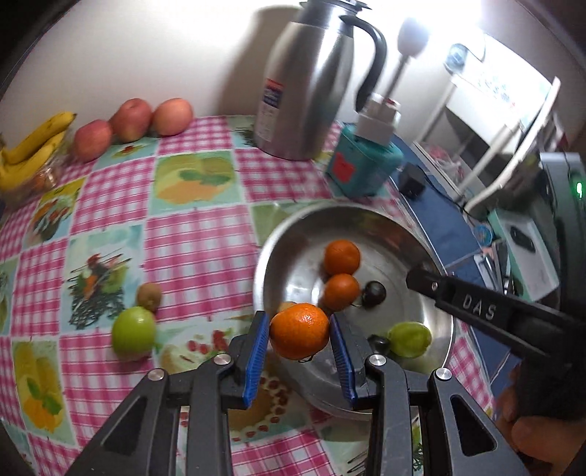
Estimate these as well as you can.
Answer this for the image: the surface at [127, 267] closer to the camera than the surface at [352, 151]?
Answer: Yes.
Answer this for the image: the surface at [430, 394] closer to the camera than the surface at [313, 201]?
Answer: Yes.
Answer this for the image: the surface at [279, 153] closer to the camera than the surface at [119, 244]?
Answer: No.
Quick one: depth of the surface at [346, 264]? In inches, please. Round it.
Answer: 9
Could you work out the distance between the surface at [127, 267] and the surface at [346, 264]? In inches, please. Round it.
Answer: 9
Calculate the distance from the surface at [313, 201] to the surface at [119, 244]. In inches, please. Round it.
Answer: 10
